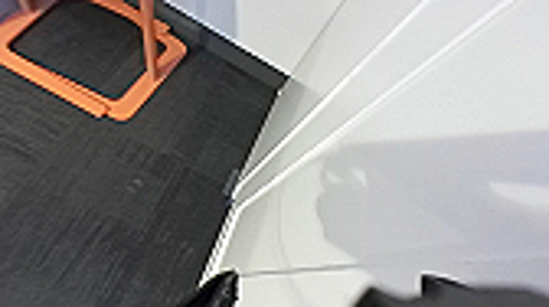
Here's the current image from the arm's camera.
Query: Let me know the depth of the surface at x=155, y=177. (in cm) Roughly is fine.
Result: Maybe 94 cm.
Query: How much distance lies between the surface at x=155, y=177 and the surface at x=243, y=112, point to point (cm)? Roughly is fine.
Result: Close to 44 cm.
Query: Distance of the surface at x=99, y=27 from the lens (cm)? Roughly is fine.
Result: The depth is 108 cm.
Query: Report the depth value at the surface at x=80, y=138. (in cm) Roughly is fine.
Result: Maybe 90 cm.
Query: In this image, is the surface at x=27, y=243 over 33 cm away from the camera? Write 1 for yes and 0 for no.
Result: 1
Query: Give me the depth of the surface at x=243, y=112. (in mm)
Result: Somewhere near 1188 mm.
